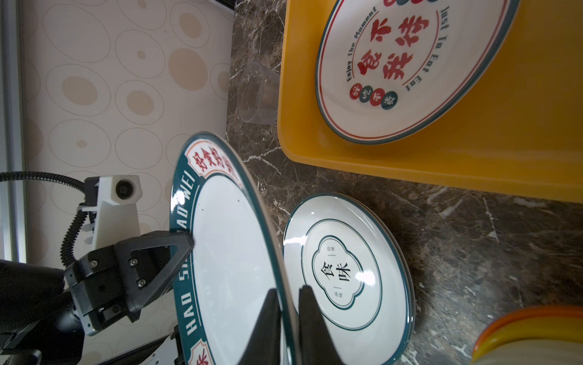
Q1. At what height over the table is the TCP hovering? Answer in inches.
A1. Approx. 7.0 in

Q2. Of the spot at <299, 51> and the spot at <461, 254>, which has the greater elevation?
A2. The spot at <299, 51>

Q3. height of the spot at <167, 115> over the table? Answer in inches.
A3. Approx. 5.7 in

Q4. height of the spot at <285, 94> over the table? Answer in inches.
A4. Approx. 2.7 in

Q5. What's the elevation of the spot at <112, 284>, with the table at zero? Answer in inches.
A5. Approx. 9.7 in

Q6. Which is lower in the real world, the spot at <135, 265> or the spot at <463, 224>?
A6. The spot at <463, 224>

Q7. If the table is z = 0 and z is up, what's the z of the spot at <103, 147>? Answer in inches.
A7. Approx. 11.0 in

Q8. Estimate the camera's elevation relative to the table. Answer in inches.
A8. Approx. 9.3 in

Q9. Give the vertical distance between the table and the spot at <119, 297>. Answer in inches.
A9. Approx. 9.5 in

